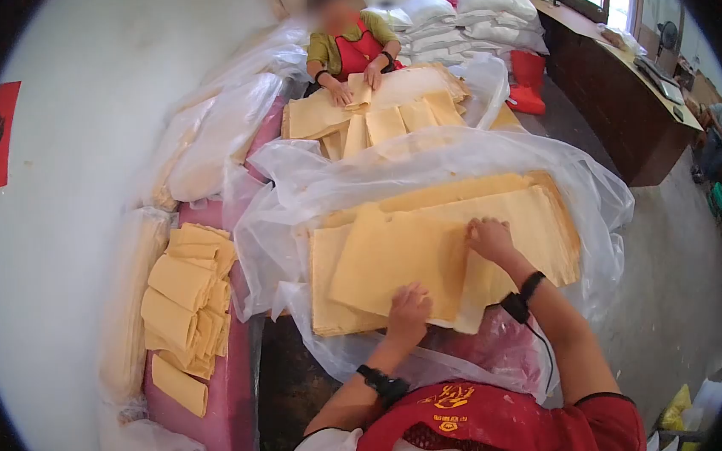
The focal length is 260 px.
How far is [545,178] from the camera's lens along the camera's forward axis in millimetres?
620

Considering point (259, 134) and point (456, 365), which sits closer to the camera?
point (456, 365)

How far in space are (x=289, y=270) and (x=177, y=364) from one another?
1.467 ft

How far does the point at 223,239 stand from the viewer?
71.0 centimetres

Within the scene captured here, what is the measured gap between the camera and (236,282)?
0.665 meters

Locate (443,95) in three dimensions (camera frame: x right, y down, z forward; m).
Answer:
(0.321, -0.513, 0.894)

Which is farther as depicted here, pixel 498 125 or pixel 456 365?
pixel 498 125

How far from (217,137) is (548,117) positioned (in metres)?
2.287

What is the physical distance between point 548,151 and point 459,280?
0.497 metres

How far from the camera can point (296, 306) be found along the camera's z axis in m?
0.601

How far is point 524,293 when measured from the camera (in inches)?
16.34

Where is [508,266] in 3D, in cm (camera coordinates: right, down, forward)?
(28.5, 7.6, 44.1)

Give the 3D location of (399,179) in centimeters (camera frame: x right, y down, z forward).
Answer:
(10.9, -12.9, 72.1)

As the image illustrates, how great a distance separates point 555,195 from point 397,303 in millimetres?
549

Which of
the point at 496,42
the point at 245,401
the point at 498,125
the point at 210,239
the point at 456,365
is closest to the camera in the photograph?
the point at 456,365

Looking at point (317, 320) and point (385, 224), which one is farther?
point (385, 224)

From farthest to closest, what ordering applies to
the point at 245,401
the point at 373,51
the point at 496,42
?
the point at 496,42, the point at 373,51, the point at 245,401

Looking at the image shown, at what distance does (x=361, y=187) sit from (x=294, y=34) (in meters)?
1.409

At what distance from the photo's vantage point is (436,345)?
0.542 metres

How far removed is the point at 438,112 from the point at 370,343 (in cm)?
79.4

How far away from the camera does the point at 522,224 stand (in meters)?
0.576

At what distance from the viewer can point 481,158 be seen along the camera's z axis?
0.691 m

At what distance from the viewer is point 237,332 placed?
0.617m
